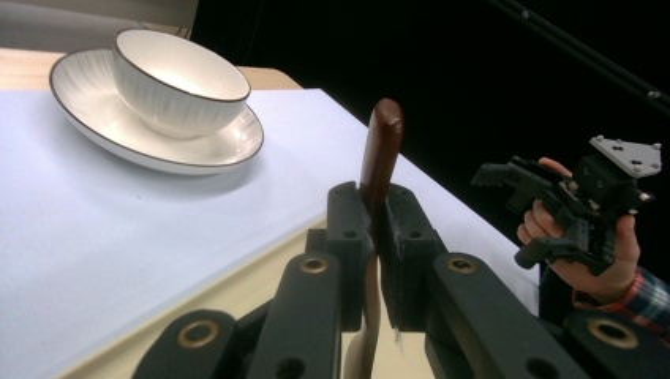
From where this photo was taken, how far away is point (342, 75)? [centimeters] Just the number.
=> 137.4
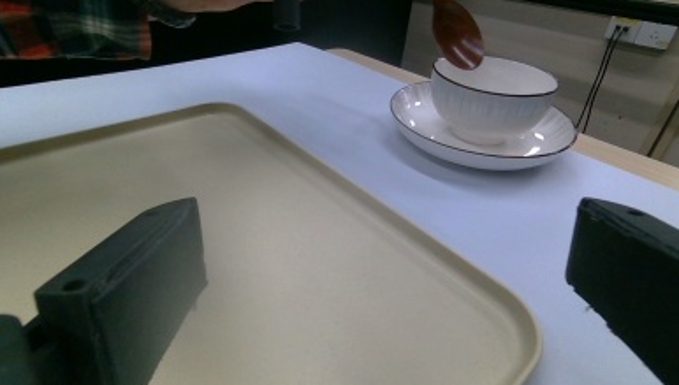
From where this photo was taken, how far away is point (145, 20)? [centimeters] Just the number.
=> 32.0
